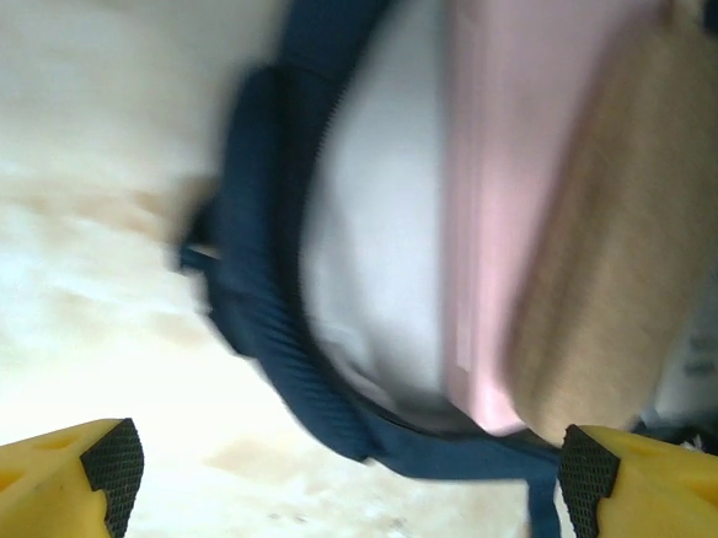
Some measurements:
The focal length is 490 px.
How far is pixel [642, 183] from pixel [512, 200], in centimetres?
4.5
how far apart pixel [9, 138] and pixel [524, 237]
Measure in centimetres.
19.0
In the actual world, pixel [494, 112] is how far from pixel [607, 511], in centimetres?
13.8
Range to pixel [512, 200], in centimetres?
18.7
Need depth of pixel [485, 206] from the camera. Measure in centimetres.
18.6
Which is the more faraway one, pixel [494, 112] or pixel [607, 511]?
pixel [494, 112]
